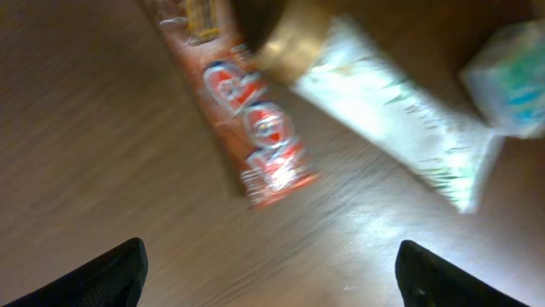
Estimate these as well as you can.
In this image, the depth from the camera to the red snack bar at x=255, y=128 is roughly 7.2 in.
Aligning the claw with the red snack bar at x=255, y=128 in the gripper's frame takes 0.4 in left and 0.4 in up.
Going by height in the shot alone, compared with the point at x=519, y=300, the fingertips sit higher.
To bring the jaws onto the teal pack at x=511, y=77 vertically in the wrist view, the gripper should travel 1.5 in up.
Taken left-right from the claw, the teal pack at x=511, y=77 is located 7.1 in right.
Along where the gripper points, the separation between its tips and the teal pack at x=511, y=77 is 5.5 in.
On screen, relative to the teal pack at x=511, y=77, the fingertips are lower.
